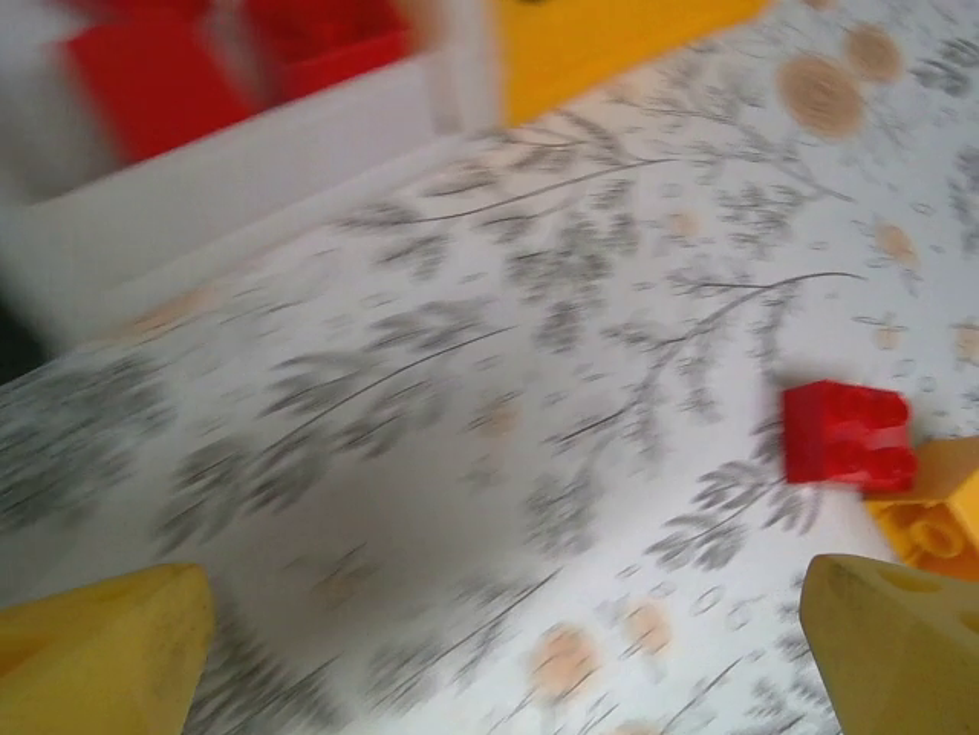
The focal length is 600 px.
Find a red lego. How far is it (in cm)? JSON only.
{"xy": [845, 429], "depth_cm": 18.1}
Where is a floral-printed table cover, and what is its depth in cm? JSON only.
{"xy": [456, 443], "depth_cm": 17.2}
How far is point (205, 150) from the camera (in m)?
0.13
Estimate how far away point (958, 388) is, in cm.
22.1
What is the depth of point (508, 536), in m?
0.17
